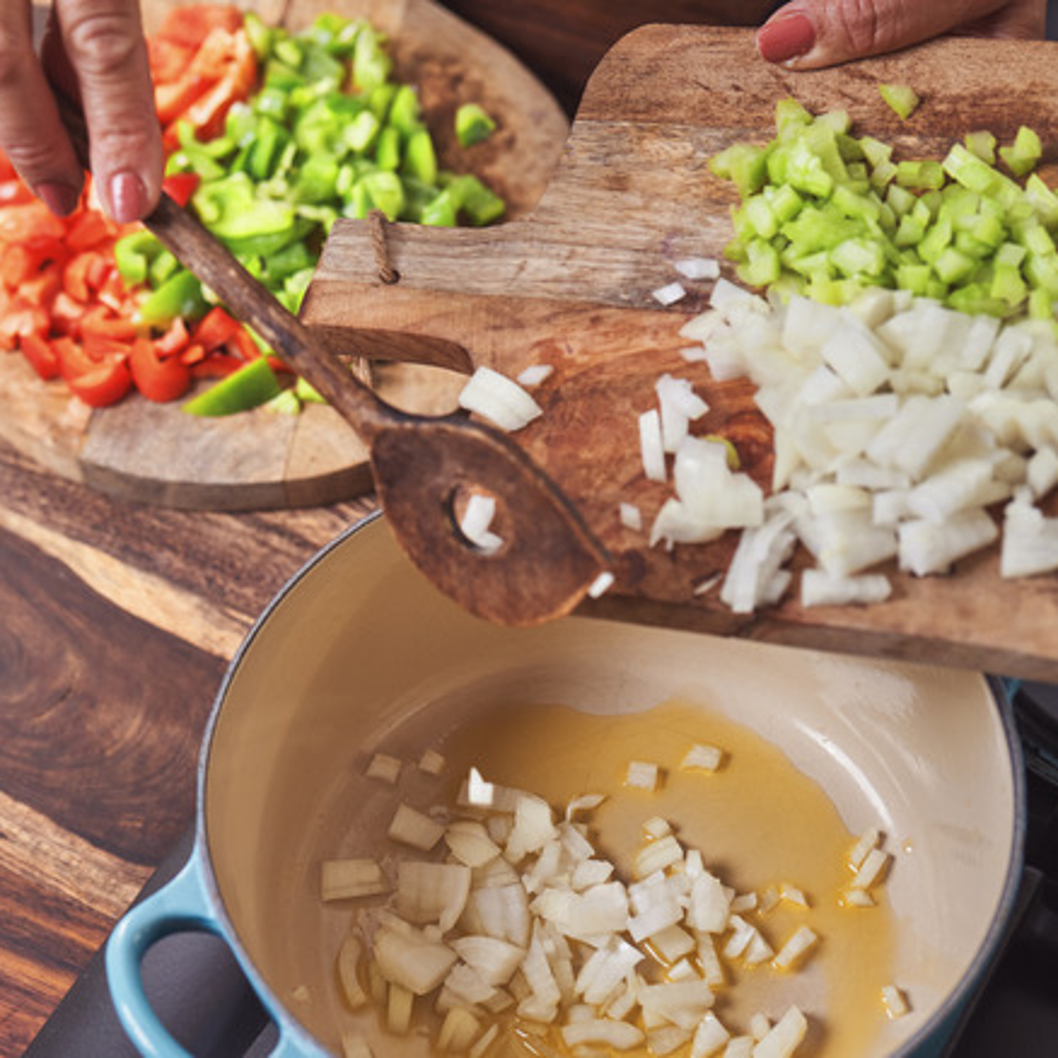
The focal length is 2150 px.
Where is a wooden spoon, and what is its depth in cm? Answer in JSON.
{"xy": [414, 457], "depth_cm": 64.7}
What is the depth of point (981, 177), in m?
0.68
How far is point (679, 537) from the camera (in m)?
0.63
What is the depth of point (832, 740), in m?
0.70
